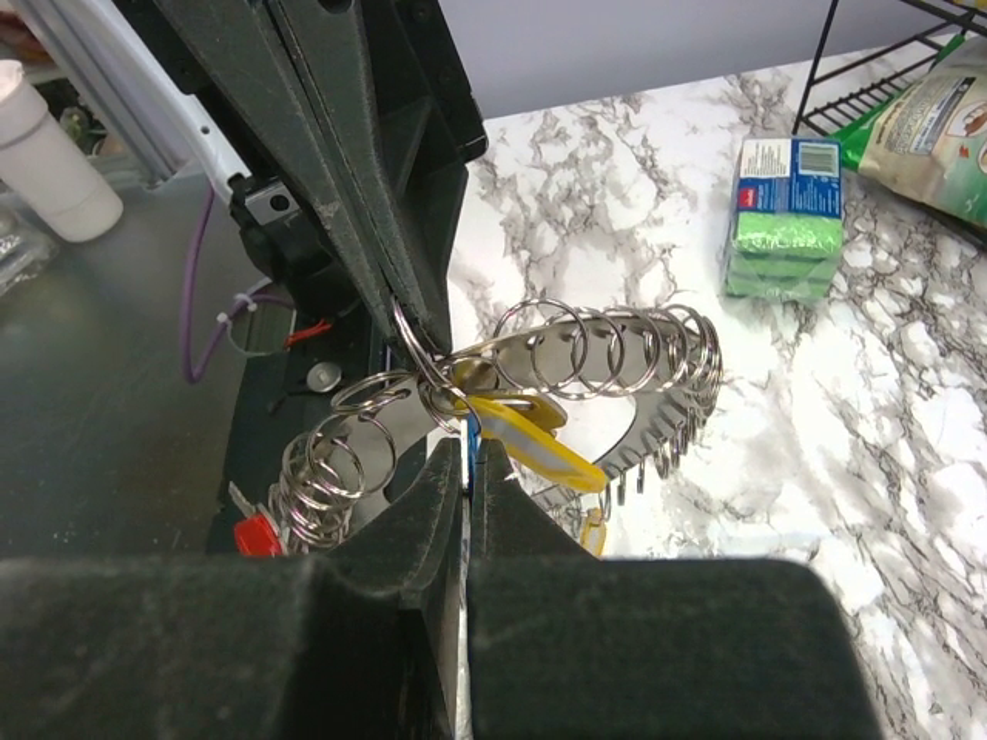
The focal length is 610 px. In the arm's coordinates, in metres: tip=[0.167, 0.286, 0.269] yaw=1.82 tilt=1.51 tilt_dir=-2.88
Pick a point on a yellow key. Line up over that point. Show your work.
Yellow key: pixel (526, 440)
Spot straight below the gripper: (548, 663)
Offset right in the image: about 0.013 m, ignoring height (the point only appears left of the landing spot because of the viewpoint)
Offset up in the image: about 0.009 m
Image right, in the arm's axes = (cos(yaw), sin(yaw)) = (cos(1.82), sin(1.82)) = (-0.247, 0.969)
Image up, in the arm's axes = (-sin(yaw), cos(yaw)) = (-0.969, -0.247)
Move = offset right * image right + offset up * image up = 0.013 * (-0.247, 0.969) + 0.009 * (-0.969, -0.247) = (-0.012, 0.010) m
New position = tip + move = (0.167, 0.286) + (-0.012, 0.010) = (0.155, 0.296) m
Distance to move = sqrt((-0.012)^2 + 0.010^2) = 0.016 m
Lined up to begin with (within 0.02 m)? 0.016 < 0.02, so yes
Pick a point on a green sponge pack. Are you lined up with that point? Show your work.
Green sponge pack: pixel (787, 224)
Spot straight below the gripper: (548, 663)
Offset right in the image: about 0.195 m
Offset up in the image: about 0.271 m
Image right, in the arm's axes = (cos(yaw), sin(yaw)) = (cos(1.82), sin(1.82)) = (-0.247, 0.969)
Image up, in the arm's axes = (-sin(yaw), cos(yaw)) = (-0.969, -0.247)
Move = offset right * image right + offset up * image up = 0.195 * (-0.247, 0.969) + 0.271 * (-0.969, -0.247) = (-0.311, 0.122) m
New position = tip + move = (0.167, 0.286) + (-0.311, 0.122) = (-0.144, 0.408) m
Distance to move = sqrt((-0.311)^2 + 0.122^2) = 0.334 m
Lined up (within 0.02 m)? 0.334 >= 0.02, so no
